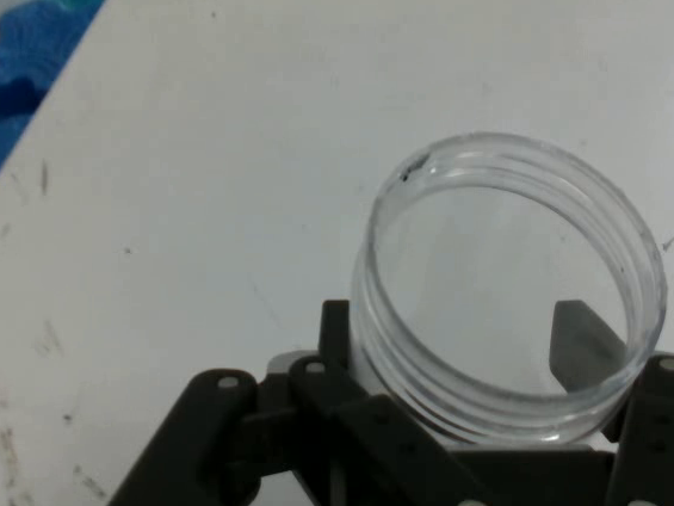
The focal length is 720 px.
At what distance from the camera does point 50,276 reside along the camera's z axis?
45.6 cm

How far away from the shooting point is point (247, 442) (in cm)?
13.6

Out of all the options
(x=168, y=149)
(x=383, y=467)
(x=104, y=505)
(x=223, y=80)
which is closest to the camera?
(x=383, y=467)

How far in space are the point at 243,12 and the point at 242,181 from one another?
0.184 metres

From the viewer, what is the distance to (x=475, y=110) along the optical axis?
531mm

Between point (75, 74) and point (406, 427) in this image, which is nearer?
point (406, 427)

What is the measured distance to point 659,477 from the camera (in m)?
0.106

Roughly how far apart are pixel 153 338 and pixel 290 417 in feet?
1.004

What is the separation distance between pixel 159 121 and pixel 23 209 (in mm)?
113

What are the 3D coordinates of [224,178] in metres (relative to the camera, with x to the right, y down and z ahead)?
(-0.077, -0.052, 0.498)

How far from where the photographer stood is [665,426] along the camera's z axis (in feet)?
0.394

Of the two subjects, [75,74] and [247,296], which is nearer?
[247,296]

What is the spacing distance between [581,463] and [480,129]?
0.426 meters

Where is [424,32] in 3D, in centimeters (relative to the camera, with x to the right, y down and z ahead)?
(7.0, -17.7, 58.2)

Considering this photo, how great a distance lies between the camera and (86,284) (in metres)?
0.451

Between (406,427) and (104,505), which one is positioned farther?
(104,505)

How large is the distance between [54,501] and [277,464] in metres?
0.282

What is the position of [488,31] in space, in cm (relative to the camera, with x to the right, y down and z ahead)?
(12.1, -17.8, 58.1)

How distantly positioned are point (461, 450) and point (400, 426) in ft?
0.043

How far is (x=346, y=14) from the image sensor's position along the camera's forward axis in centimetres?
59.8

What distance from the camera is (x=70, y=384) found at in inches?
16.24

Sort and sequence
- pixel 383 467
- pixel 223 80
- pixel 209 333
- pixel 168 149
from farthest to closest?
pixel 223 80 > pixel 168 149 > pixel 209 333 > pixel 383 467

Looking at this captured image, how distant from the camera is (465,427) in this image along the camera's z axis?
149mm
